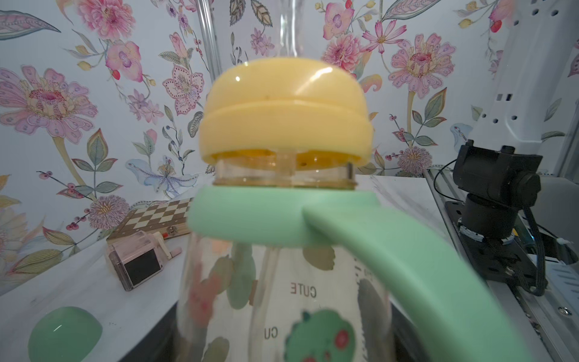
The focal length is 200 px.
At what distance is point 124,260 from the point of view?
0.309m

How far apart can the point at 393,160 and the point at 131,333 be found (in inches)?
28.18

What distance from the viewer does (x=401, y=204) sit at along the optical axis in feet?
1.520

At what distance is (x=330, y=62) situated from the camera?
0.635 metres

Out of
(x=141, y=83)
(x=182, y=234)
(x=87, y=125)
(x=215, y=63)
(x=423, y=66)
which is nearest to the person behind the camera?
(x=182, y=234)

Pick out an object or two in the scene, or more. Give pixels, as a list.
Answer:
- mint-green two-handled collar (282, 219)
- small clear printed baby bottle (313, 298)

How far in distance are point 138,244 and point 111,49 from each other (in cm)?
49.3

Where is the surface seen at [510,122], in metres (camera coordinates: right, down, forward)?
(0.291, -0.065, 0.263)

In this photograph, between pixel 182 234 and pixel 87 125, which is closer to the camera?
pixel 182 234

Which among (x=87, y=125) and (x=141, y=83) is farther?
(x=141, y=83)

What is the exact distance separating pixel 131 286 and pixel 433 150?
77.6 cm

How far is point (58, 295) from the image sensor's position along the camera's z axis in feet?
1.088

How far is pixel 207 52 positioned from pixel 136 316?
2.637 feet

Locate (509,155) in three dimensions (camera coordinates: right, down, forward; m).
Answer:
(0.288, -0.026, 0.262)

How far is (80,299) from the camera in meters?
0.320

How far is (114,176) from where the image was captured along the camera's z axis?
53.7 cm

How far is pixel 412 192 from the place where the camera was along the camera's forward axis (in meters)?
0.510

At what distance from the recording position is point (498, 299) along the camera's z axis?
25.6cm
